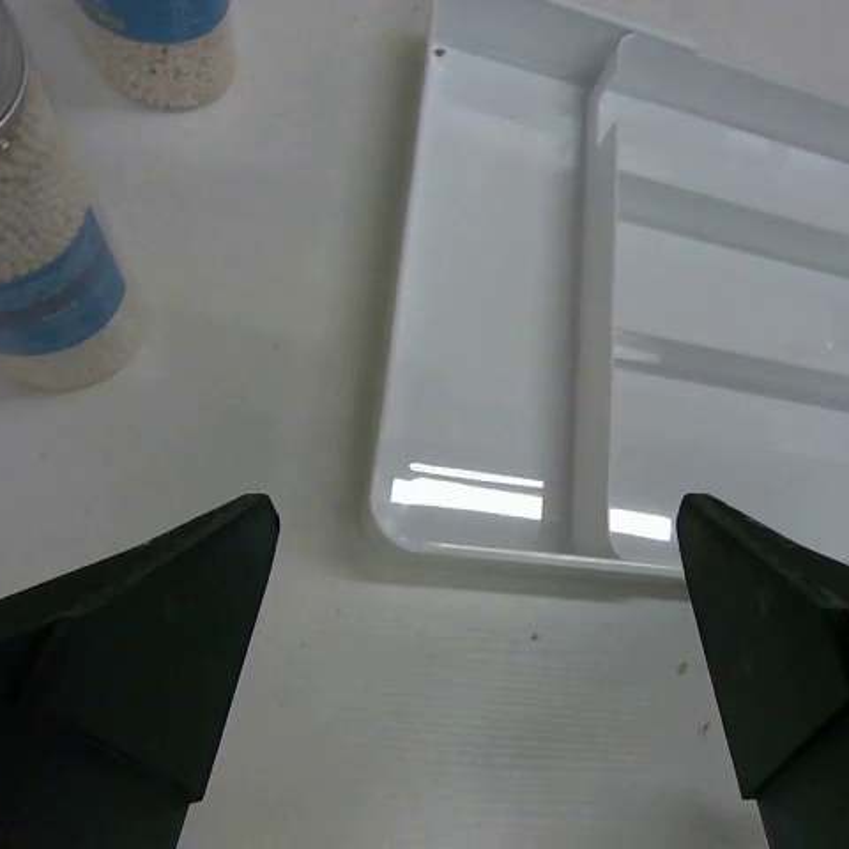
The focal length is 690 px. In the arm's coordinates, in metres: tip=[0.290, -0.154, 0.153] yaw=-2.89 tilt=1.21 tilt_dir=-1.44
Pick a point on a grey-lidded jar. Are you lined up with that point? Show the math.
Grey-lidded jar: pixel (36, 283)
Going straight down, the gripper lands at: (376, 576)
Gap right in the image ≈ -0.110 m
Gap up in the image ≈ 0.069 m
Image right, in the arm's axes = (cos(yaw), sin(yaw)) = (cos(-2.89), sin(-2.89)) = (-0.969, -0.249)
Image up, in the arm's axes = (-sin(yaw), cos(yaw)) = (0.249, -0.969)
Move = gap right × image right + gap up × image up = -0.110 × (-0.969, -0.249) + 0.069 × (0.249, -0.969) = (0.124, -0.039) m
Target = tip + move = (0.290, -0.154) + (0.124, -0.039) = (0.414, -0.193) m
Distance to move = √(0.124² + (-0.039)²) = 0.130 m
Lined up (within 0.02 m)? 0.130 ≥ 0.02, so no
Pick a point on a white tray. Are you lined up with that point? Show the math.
White tray: pixel (805, 345)
Going straight down, the gripper lands at: (376, 576)
Gap right in the image ≈ 0.221 m
Gap up in the image ≈ 0.128 m
Image right, in the arm's axes = (cos(yaw), sin(yaw)) = (cos(-2.89), sin(-2.89)) = (-0.969, -0.249)
Image up, in the arm's axes = (-sin(yaw), cos(yaw)) = (0.249, -0.969)
Move = gap right × image right + gap up × image up = 0.221 × (-0.969, -0.249) + 0.128 × (0.249, -0.969) = (-0.182, -0.179) m
Target = tip + move = (0.290, -0.154) + (-0.182, -0.179) = (0.108, -0.333) m
Distance to move = √((-0.182)² + (-0.179)²) = 0.255 m
Lined up (within 0.02 m)? 0.255 ≥ 0.02, so no
